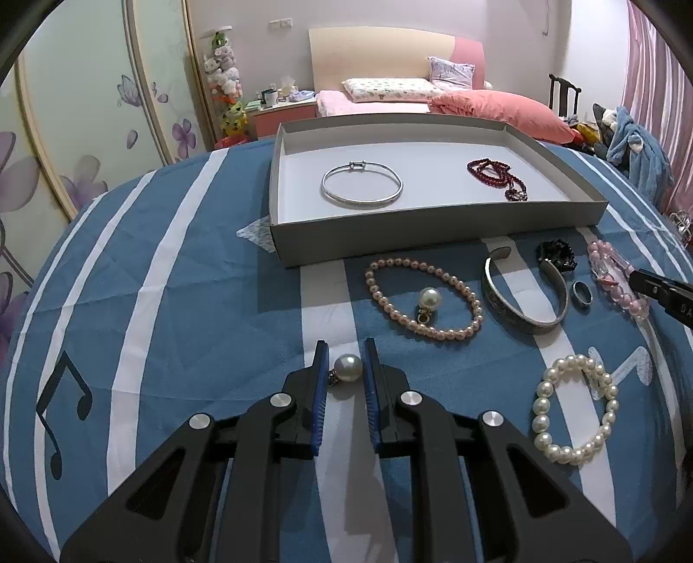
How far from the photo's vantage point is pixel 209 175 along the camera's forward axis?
26.6 cm

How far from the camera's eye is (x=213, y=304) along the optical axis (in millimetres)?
148

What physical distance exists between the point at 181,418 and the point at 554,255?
26.2cm

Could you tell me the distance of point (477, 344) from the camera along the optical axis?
0.125 metres

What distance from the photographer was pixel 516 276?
153 millimetres

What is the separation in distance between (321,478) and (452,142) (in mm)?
361

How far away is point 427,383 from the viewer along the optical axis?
115mm

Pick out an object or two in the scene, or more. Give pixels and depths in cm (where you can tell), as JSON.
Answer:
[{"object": "loose pearl pendant", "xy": [347, 367], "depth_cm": 11.5}, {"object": "silver cuff", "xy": [526, 295], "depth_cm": 14.2}, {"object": "dark red bead string", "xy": [498, 178]}, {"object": "ring", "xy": [581, 293]}, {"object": "grey box", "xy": [433, 225], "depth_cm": 15.4}, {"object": "pink pearl bracelet", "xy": [422, 298]}]

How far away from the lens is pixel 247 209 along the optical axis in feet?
0.687

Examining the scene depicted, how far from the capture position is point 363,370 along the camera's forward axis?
11.4 centimetres

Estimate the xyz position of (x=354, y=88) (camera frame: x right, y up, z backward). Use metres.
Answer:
(0.057, 1.256, -1.409)

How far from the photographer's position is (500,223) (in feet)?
0.531

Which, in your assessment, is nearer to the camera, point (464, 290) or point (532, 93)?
point (464, 290)

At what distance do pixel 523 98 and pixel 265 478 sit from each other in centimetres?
165.6

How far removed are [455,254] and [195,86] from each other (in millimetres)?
2188

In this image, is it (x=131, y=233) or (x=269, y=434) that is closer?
(x=269, y=434)

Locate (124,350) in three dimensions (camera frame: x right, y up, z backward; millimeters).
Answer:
(-145, -45, -126)

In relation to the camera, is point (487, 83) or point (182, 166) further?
point (487, 83)
